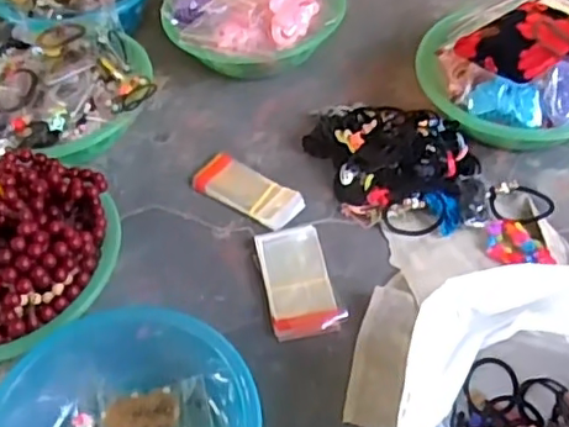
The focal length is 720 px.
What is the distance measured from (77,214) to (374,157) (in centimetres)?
31.8

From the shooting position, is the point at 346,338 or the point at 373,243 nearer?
the point at 346,338

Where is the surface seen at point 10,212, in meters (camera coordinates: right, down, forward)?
(-0.248, -0.001, 0.654)

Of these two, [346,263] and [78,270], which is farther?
[346,263]

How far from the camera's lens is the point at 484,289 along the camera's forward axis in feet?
1.925

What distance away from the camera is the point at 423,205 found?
77.1 cm

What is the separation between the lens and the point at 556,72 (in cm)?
78.3

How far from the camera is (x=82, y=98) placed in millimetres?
844

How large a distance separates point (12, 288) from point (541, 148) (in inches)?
23.80

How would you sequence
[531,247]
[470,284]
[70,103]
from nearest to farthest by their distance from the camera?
[470,284] < [531,247] < [70,103]

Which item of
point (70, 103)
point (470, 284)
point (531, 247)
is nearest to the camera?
point (470, 284)

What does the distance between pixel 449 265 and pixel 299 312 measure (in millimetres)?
167

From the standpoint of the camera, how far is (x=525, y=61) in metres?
0.741

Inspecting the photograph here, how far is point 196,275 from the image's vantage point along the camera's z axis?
758 mm

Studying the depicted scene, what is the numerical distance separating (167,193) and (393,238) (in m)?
0.265

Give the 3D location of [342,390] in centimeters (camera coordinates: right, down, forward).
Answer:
(5.4, 16.5, 67.4)

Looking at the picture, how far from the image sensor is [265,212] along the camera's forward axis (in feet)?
2.614

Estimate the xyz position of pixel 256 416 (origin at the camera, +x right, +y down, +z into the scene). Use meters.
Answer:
(-0.023, 0.164, 0.588)

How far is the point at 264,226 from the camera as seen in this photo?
0.794 metres

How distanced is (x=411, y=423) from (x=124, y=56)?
0.592m

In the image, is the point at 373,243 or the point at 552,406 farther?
the point at 373,243

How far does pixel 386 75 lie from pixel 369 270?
32.6cm

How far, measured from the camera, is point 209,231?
0.796 meters
